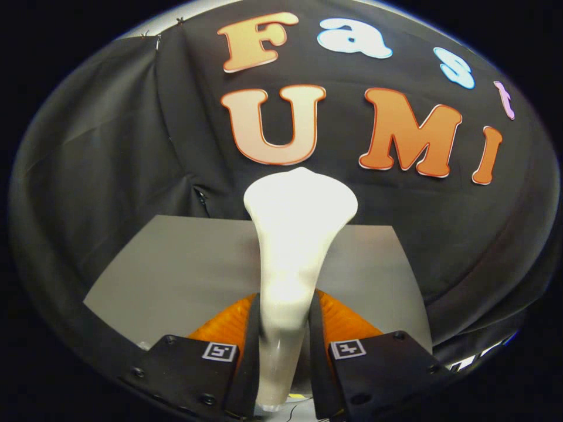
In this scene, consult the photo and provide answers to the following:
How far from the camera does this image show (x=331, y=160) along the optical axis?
0.60 metres

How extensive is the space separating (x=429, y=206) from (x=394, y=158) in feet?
0.83

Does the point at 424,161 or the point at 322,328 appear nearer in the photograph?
the point at 322,328

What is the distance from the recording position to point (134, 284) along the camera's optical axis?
0.22 meters

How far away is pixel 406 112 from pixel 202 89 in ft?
2.44

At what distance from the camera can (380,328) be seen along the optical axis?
0.17m

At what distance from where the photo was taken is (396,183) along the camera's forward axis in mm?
569

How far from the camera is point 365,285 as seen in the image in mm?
227

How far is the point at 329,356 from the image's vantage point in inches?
2.27

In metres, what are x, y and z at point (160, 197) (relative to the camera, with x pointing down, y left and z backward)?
(-0.070, 0.517, -0.709)

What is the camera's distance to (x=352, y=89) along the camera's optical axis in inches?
17.54

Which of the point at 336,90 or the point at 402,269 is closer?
the point at 402,269

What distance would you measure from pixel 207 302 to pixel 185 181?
0.77m

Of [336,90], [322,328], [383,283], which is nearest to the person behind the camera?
[322,328]

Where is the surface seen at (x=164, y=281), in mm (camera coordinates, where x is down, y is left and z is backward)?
(123, 182, -238)

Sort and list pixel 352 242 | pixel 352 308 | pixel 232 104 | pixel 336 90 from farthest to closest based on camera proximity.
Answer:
pixel 232 104, pixel 336 90, pixel 352 242, pixel 352 308

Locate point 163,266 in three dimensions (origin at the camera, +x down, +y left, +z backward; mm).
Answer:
(105, 200, -267)

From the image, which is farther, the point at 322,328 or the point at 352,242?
the point at 352,242

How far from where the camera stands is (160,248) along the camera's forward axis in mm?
306

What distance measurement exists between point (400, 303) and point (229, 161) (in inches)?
30.07

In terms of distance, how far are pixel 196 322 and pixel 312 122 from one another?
2.095 ft

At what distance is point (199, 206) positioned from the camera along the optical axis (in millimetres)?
872

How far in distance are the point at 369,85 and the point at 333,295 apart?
2.093 ft
